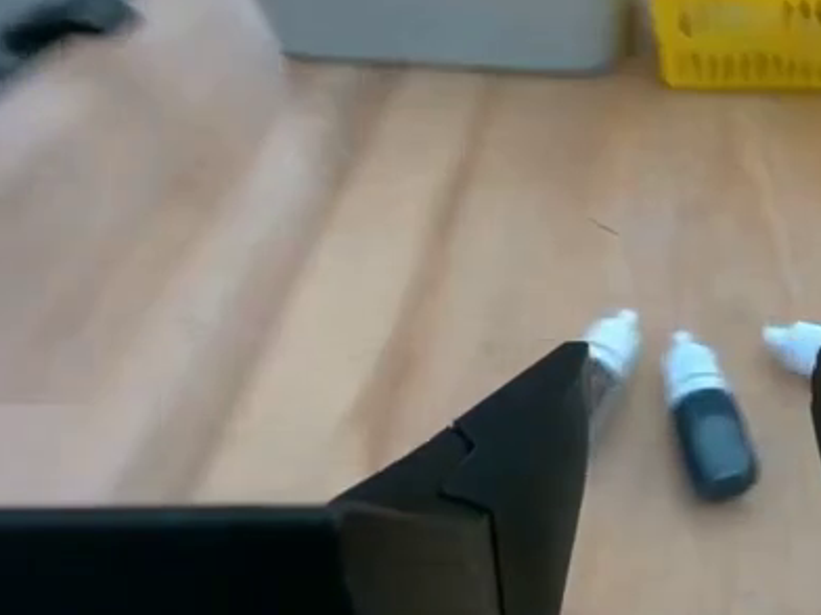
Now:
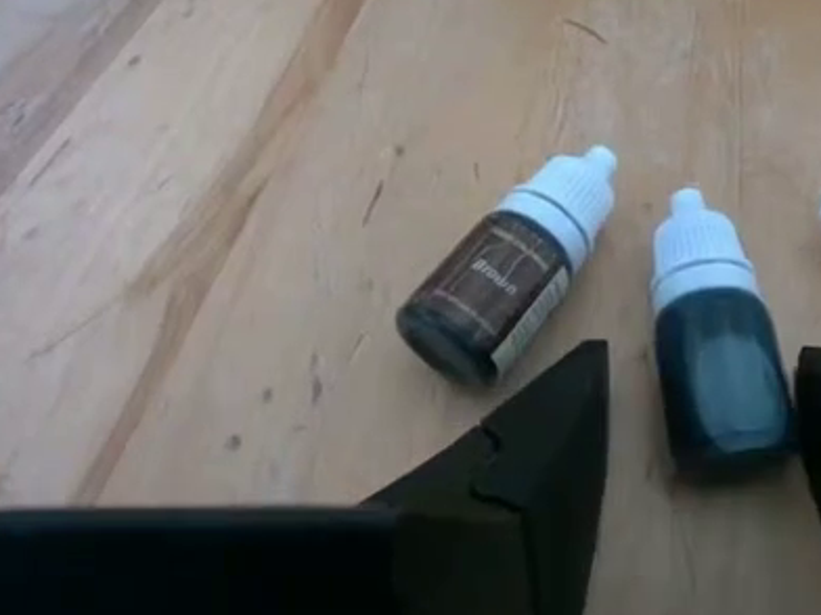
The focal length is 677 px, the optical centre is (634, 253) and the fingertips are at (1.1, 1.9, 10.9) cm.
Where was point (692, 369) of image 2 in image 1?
[696, 436]
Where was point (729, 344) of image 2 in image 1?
[715, 420]
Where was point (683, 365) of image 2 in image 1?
[690, 434]
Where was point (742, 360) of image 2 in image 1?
[723, 429]
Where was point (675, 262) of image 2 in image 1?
[677, 376]
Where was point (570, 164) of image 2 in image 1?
[610, 323]
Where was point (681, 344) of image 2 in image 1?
[687, 422]
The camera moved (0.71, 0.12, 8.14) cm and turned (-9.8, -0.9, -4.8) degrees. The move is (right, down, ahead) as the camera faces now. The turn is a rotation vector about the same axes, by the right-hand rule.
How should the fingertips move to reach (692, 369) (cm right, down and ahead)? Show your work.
Same point in image 1: (696, 436)
Lens distortion: small
With the camera's turn undone = (696, 436) rotated by (9.8, 0.9, 4.8) degrees = (694, 321)
Disparity in y = 321 - 369 = -48 px
Pixels from centre = 321 - 253 = 68 px
Depth = (focal length · move down - pixels from centre · move ahead) / disparity = (677 · 0.12 - 68 · 8.14) / (-48) = (81.24 - 553.52) / (-48) = -472.28 / (-48) = 9.8 cm
Right of the camera = (x - centre x) · depth / focal length = (692 - 634) · 9.8 / 677 = 0.8 cm
Down from the camera = (y - centre y) · depth / focal length = (369 - 253) · 9.8 / 677 = 1.7 cm
From the fingertips = (right, down, depth) - fingertips = (0.8, 1.7, 9.8) - (1.1, 1.9, 10.9) = (-0.3, -0.2, -1.1) cm
Between the fingers? yes
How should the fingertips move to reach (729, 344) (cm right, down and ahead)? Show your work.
Same point in image 1: (715, 420)
Lens distortion: small
With the camera's turn undone = (715, 420) rotated by (9.8, 0.9, 4.8) degrees = (714, 308)
Disparity in y = 308 - 344 = -36 px
Pixels from centre = 308 - 253 = 55 px
Depth = (focal length · move down - pixels from centre · move ahead) / disparity = (677 · 0.12 - 55 · 8.14) / (-36) = (81.24 - 447.7) / (-36) = -366.46 / (-36) = 10.2 cm
Right of the camera = (x - centre x) · depth / focal length = (729 - 634) · 10.2 / 677 = 1.4 cm
Down from the camera = (y - centre y) · depth / focal length = (344 - 253) · 10.2 / 677 = 1.4 cm
From the fingertips = (right, down, depth) - fingertips = (1.4, 1.4, 10.2) - (1.1, 1.9, 10.9) = (0.3, -0.5, -0.7) cm
Between the fingers? yes
